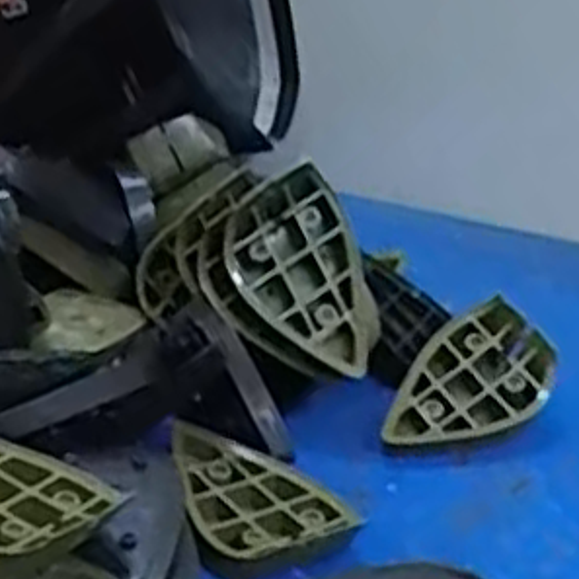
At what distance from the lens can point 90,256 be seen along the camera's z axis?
0.833 metres

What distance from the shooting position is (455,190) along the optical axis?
101.6cm

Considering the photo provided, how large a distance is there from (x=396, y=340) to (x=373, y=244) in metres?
0.134

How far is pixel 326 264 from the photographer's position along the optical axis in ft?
2.426

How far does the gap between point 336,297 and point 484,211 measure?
312mm

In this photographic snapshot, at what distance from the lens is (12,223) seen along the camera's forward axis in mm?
769

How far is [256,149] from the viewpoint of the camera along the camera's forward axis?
40.34 inches

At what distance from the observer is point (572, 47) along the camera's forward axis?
0.973 metres

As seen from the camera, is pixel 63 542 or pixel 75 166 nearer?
pixel 63 542

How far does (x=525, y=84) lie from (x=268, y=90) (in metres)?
0.226

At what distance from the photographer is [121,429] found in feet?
2.175

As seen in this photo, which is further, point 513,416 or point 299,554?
point 513,416

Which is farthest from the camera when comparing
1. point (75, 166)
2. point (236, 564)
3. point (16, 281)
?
point (75, 166)

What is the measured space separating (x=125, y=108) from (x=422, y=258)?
254mm

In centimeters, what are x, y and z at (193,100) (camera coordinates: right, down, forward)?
(-7.5, -14.7, 94.5)

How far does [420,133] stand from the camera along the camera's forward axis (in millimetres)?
1028

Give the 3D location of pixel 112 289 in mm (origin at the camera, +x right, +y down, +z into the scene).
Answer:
(-125, 0, 845)

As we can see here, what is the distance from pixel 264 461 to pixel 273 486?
0.020m

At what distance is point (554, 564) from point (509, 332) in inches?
6.65

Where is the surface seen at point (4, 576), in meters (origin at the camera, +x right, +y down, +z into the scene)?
(-0.131, 0.132, 0.540)

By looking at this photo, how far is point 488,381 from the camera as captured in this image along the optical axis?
76.4 centimetres

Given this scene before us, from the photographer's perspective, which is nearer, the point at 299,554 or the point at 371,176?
the point at 299,554

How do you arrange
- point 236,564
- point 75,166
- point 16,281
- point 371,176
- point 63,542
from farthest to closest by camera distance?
1. point 371,176
2. point 75,166
3. point 16,281
4. point 236,564
5. point 63,542
